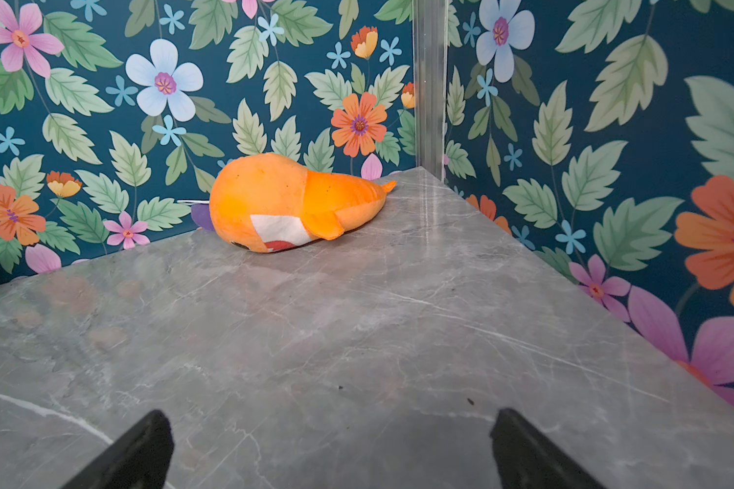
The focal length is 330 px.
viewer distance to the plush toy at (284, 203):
0.325 m
